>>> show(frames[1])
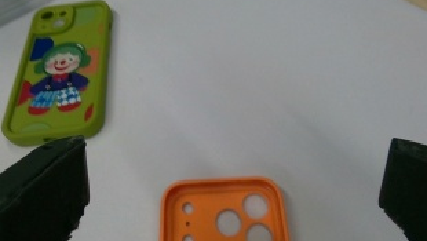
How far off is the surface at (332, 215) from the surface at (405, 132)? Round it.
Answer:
around 8cm
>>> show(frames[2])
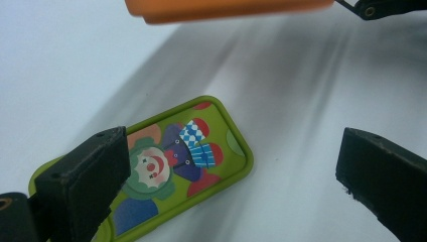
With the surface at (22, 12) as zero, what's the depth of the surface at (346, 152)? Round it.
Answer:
around -14cm
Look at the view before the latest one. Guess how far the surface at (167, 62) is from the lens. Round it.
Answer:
around 26cm
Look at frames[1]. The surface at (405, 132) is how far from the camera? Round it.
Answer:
around 21cm
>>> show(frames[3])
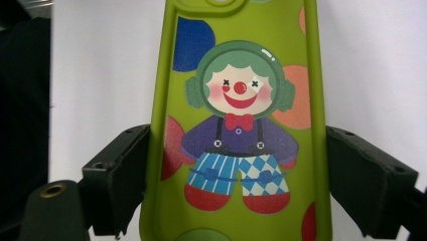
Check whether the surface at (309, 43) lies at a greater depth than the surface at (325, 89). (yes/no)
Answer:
no
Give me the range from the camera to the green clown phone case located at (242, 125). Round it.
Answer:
around 9cm
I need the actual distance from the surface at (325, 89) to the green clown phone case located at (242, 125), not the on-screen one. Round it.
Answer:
around 12cm
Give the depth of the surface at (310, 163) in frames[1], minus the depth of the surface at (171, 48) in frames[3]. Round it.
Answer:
11cm
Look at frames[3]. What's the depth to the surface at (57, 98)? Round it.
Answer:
around 18cm
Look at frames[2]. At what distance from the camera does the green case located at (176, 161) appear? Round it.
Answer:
around 16cm
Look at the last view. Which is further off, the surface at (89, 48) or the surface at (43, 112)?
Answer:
the surface at (43, 112)
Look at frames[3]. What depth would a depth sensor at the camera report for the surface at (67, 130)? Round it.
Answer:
around 17cm
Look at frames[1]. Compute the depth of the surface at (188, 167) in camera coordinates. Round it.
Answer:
around 21cm
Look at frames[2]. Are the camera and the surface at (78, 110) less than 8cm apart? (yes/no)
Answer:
no
